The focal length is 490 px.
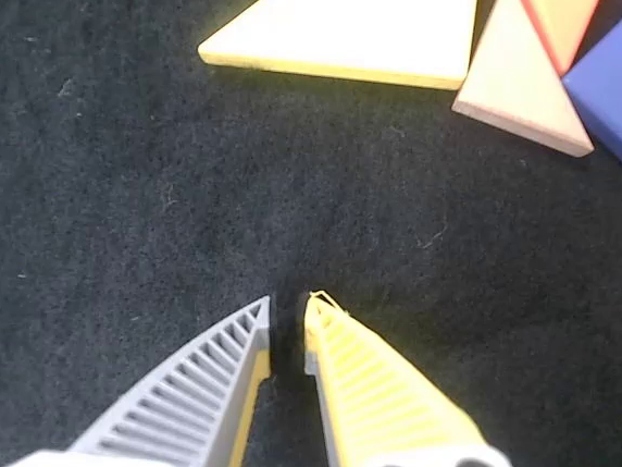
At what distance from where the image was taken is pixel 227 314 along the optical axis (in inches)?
5.09

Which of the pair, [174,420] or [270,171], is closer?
[174,420]

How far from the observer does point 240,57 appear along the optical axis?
0.126 metres

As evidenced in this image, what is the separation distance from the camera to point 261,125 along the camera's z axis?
0.433ft

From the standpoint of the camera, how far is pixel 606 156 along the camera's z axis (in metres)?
0.128

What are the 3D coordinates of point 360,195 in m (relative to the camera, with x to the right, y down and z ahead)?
(0.013, -0.010, 0.130)

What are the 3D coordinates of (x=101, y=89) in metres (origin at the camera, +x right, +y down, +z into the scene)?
(-0.057, -0.039, 0.134)

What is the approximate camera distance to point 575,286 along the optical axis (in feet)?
0.414

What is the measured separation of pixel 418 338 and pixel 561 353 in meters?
0.035

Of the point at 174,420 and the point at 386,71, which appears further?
the point at 386,71

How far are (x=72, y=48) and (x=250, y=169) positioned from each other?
6.0 cm

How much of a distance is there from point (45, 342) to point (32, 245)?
2.6 centimetres

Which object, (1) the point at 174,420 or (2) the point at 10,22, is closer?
(1) the point at 174,420

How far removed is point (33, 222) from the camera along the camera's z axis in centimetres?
13.3

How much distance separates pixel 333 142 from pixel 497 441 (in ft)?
0.283

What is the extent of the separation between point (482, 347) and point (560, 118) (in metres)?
0.060

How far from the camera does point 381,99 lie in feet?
0.430

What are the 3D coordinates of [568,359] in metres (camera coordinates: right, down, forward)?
(0.064, 0.031, 0.125)

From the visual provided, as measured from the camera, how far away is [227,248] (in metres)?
0.131

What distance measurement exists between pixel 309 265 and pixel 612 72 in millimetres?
89

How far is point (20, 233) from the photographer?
0.133 m
